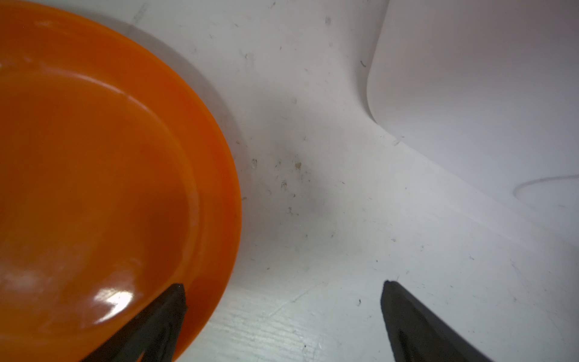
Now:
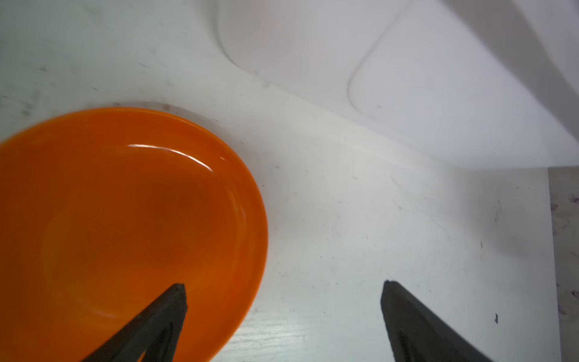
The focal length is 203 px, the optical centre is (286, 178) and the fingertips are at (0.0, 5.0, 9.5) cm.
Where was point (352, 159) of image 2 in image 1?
[472, 236]
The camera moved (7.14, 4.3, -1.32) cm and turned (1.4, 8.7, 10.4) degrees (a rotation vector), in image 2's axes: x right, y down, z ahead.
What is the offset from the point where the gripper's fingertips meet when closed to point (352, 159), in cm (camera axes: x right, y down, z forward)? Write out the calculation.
Match in image 1: (472, 236)
Lens distortion: small
Corrected for the turn = (472, 236) rotated by (-1.4, -8.7, -10.4) degrees = (429, 206)
Disparity in x = 429 − 352 = 77 px
Pixels from centre = 429 − 286 = 143 px
Depth = (focal length × move right − pixels from centre × move ahead) ÷ disparity = (203 × 7.14 − 143 × (-1.32)) ÷ 77 = (1449.42 − (-188.76)) ÷ 77 = 1638.18 ÷ 77 = 21.3 cm
Right of the camera = (x − centre x) × depth ÷ focal length = (352 − 286) × 21.3 ÷ 203 = 6.9 cm
Down from the camera = (y − centre y) × depth ÷ focal length = (159 − 178) × 21.3 ÷ 203 = -2.0 cm
Offset = (right, down, depth) − fingertips = (6.9, -2.0, 21.3) − (0.0, 5.0, 9.5) = (6.9, -7.0, 11.8) cm
Is that point where the fingertips would close? no
